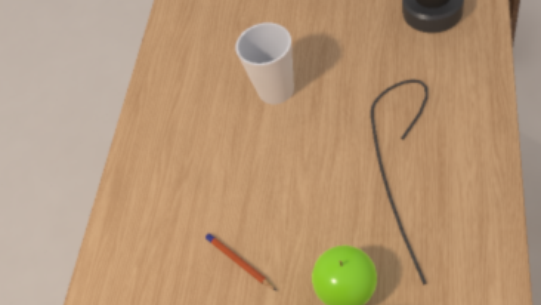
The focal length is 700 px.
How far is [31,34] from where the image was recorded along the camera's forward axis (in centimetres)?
255.6

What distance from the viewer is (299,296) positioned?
0.829 metres

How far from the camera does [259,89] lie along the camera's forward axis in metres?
0.974

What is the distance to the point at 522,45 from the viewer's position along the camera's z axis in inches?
83.97

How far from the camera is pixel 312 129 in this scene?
0.961 meters

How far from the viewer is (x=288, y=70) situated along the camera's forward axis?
951mm

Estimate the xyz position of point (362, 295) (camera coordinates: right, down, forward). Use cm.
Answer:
(10.3, 15.7, 76.5)

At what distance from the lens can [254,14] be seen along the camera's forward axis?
1106 mm

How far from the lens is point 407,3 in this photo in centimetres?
101.3

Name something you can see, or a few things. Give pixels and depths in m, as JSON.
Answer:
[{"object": "cup", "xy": [265, 49], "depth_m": 0.985}, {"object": "pen", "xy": [238, 261], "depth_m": 0.860}]
